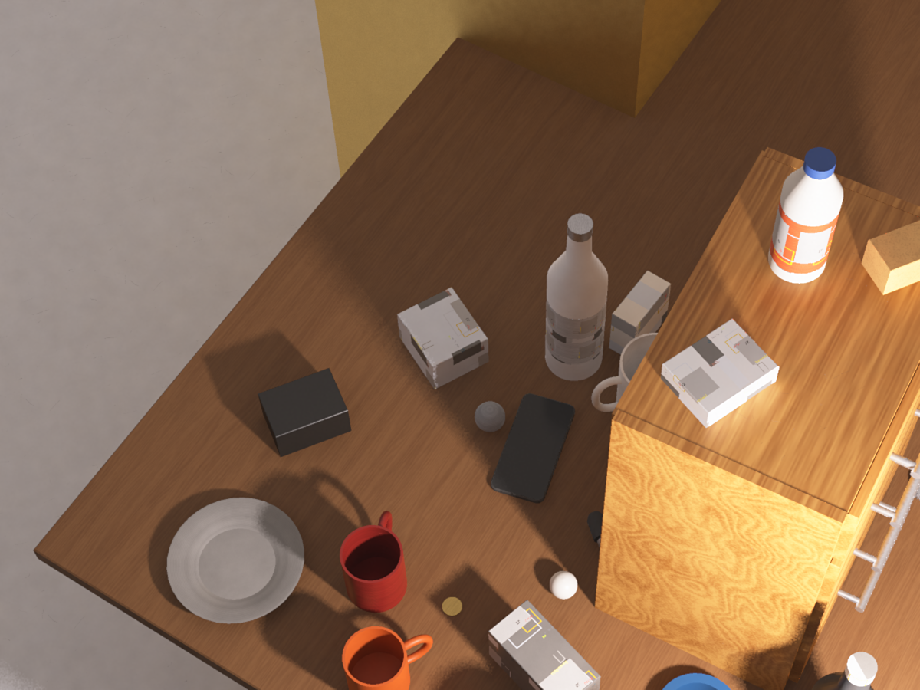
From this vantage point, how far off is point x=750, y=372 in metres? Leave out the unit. 1.70
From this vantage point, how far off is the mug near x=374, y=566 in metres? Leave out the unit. 2.14
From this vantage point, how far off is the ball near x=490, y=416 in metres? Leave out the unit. 2.21
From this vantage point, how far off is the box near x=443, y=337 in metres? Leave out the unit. 2.25
